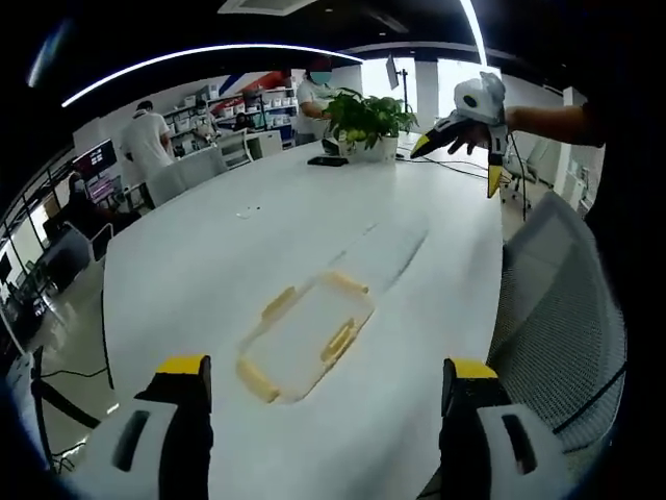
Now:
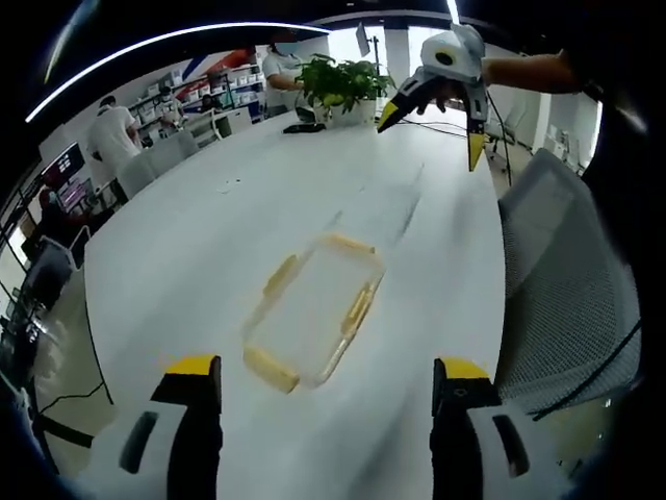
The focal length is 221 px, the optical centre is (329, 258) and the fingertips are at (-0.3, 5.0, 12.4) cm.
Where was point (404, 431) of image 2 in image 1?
[373, 448]
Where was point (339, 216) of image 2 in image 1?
[344, 253]
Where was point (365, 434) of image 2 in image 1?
[337, 448]
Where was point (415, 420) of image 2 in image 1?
[385, 438]
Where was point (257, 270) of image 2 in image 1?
[260, 292]
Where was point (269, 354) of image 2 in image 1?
[256, 368]
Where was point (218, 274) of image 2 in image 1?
[226, 293]
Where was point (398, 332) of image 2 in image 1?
[375, 366]
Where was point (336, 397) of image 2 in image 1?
[312, 412]
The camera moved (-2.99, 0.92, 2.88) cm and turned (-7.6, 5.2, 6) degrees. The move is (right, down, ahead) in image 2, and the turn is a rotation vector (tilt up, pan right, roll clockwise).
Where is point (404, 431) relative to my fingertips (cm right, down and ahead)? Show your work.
Match in image 1: (373, 448)
Lens distortion: too large to triangulate
Estimated depth ≈ 14.5 cm
Right of the camera ≈ 6.8 cm
Down from the camera ≈ 15.7 cm
From the fingertips = (right, down, depth) - fingertips = (6.8, 15.7, 14.5) - (-0.3, 5.0, 12.4) = (7.1, 10.7, 2.1) cm
Would closing now pinch that exact spot? no
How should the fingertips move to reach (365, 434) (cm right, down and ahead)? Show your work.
Match in image 1: (337, 448)
Lens distortion: too large to triangulate
Estimated depth ≈ 14.8 cm
Right of the camera ≈ 3.3 cm
Down from the camera ≈ 15.7 cm
From the fingertips = (right, down, depth) - fingertips = (3.3, 15.7, 14.8) - (-0.3, 5.0, 12.4) = (3.6, 10.7, 2.4) cm
Would closing now pinch that exact spot? no
